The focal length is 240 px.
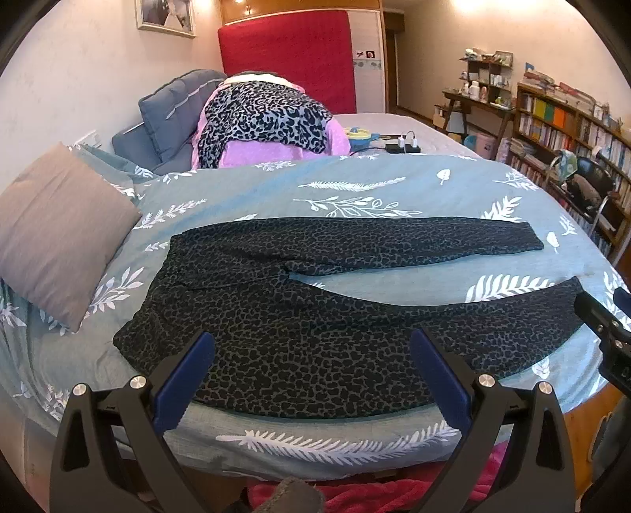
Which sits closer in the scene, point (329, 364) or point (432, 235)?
point (329, 364)

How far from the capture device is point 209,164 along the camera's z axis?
3.696 ft

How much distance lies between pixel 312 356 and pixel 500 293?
35.5 centimetres

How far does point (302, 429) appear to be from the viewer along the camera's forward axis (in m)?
0.223

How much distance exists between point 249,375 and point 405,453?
0.214 meters

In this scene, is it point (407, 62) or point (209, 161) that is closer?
point (209, 161)

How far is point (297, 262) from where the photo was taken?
40.6cm

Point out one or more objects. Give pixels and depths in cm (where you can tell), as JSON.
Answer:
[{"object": "power strip", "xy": [393, 148]}, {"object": "grey pillow", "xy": [55, 237]}, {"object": "teal leaf-print bedspread", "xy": [394, 186], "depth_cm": 64.0}]

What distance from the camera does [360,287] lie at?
39.6 cm

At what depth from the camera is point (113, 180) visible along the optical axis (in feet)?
2.016

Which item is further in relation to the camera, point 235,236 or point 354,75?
point 354,75

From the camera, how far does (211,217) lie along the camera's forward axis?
22.64 inches

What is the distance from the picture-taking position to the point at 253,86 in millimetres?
1135

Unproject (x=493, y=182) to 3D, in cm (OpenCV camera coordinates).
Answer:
(62.5, -26.6, 62.9)

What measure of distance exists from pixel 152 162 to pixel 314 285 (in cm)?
125.1

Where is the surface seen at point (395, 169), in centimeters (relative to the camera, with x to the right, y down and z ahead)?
(26.3, -28.2, 69.5)

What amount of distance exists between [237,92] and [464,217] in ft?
4.463

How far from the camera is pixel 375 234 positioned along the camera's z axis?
1.596 feet
